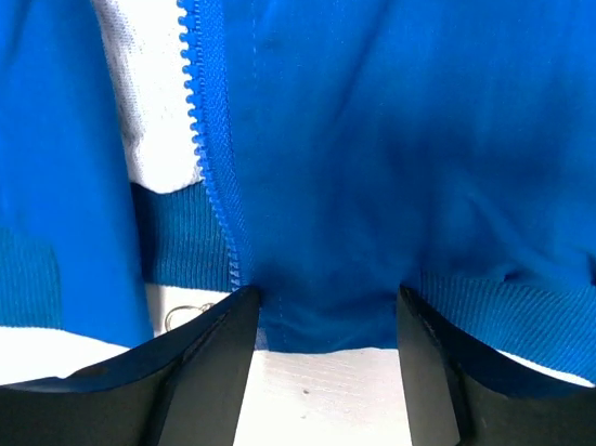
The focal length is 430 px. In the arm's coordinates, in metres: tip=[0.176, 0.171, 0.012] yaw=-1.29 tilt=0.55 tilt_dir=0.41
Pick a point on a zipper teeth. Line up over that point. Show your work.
Zipper teeth: at (199, 143)
Spot straight below the gripper: (325, 298)
Gap right in the picture: about -0.035 m
Gap up in the picture: about 0.054 m
Picture right, in the arm's axes = (cos(yaw), sin(yaw)) = (cos(-1.29), sin(-1.29)) = (0.277, -0.961)
Picture up, in the arm's axes = (-sin(yaw), cos(yaw)) = (0.961, 0.277)
Move = gap right * picture right + gap up * picture up = -0.035 * (0.277, -0.961) + 0.054 * (0.961, 0.277) = (0.042, 0.049) m
New position = tip + move = (0.176, 0.171) + (0.042, 0.049) = (0.218, 0.220) m
Distance to move = sqrt(0.042^2 + 0.049^2) = 0.065 m
Lined up already (within 0.02 m)? 0.065 >= 0.02, so no
